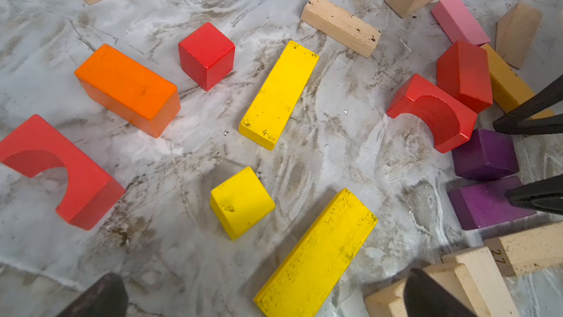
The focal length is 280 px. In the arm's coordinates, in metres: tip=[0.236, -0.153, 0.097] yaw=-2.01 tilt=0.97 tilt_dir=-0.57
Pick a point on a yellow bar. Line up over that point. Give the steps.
Yellow bar: pixel (293, 294)
Where the gripper would land: (239, 284)
Gap right in the image ≈ 0.029 m
Gap up in the image ≈ -0.004 m
Image right, in the arm's axes = (cos(yaw), sin(yaw)) = (cos(-2.01), sin(-2.01)) = (-0.425, -0.905)
Image up, in the arm's axes = (-sin(yaw), cos(yaw)) = (0.905, -0.425)
Move = gap right * image right + gap up * image up = 0.029 * (-0.425, -0.905) + (-0.004) * (0.905, -0.425) = (-0.016, -0.025) m
Goal = tip + move = (0.236, -0.153) + (-0.016, -0.025) = (0.220, -0.178) m
Distance to move = sqrt((-0.016)^2 + (-0.025)^2) = 0.030 m
Already lined up (within 0.02 m)? 0.030 >= 0.02, so no
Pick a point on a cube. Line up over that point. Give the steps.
Cube: pixel (205, 49)
Where the gripper would land: (239, 284)
Gap right in the image ≈ -0.033 m
Gap up in the image ≈ 0.136 m
Image right, in the arm's axes = (cos(yaw), sin(yaw)) = (cos(-2.01), sin(-2.01)) = (-0.425, -0.905)
Image up, in the arm's axes = (-sin(yaw), cos(yaw)) = (0.905, -0.425)
Move = gap right * image right + gap up * image up = -0.033 * (-0.425, -0.905) + 0.136 * (0.905, -0.425) = (0.137, -0.028) m
Goal = tip + move = (0.236, -0.153) + (0.137, -0.028) = (0.373, -0.181) m
Distance to move = sqrt(0.137^2 + (-0.028)^2) = 0.140 m
Already lined up (within 0.02 m)? 0.140 >= 0.02, so no
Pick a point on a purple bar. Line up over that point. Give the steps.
Purple bar: pixel (481, 206)
Where the gripper would land: (239, 284)
Gap right in the image ≈ 0.173 m
Gap up in the image ≈ 0.046 m
Image right, in the arm's axes = (cos(yaw), sin(yaw)) = (cos(-2.01), sin(-2.01)) = (-0.425, -0.905)
Image up, in the arm's axes = (-sin(yaw), cos(yaw)) = (0.905, -0.425)
Move = gap right * image right + gap up * image up = 0.173 * (-0.425, -0.905) + 0.046 * (0.905, -0.425) = (-0.032, -0.176) m
Goal = tip + move = (0.236, -0.153) + (-0.032, -0.176) = (0.204, -0.329) m
Distance to move = sqrt((-0.032)^2 + (-0.176)^2) = 0.179 m
Already lined up (within 0.02 m)? 0.179 >= 0.02, so no
